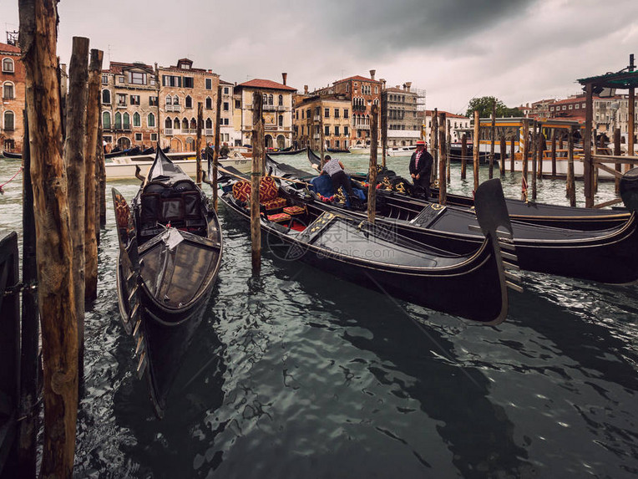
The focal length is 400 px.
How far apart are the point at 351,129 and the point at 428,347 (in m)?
44.3

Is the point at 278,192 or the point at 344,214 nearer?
the point at 344,214

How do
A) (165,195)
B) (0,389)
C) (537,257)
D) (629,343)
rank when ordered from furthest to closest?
1. (165,195)
2. (537,257)
3. (629,343)
4. (0,389)

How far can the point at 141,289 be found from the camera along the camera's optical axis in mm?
2571

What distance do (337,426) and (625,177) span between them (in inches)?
144

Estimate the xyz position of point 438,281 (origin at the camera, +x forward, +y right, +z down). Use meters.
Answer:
(3.82, 1.16, 0.40)

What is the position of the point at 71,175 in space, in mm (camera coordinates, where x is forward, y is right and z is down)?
(2806, -1704, -443)

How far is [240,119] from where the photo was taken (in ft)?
124

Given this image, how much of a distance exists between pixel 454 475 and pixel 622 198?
3370 millimetres

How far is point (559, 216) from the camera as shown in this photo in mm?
6106

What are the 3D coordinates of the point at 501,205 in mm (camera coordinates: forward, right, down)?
(3057, 1422, -267)

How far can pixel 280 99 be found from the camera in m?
39.2

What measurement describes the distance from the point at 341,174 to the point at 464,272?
419 centimetres

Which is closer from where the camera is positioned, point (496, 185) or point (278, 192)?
point (496, 185)

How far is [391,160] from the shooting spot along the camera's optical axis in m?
34.0

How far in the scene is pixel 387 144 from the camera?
46.7m

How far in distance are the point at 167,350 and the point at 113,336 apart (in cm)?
158

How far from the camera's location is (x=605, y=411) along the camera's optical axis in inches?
111

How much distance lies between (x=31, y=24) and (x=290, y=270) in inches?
180

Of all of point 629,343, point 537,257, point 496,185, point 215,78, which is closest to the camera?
point 496,185

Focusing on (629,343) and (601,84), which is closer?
(629,343)

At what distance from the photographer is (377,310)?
15.1 ft

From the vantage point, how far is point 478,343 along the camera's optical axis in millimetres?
3811
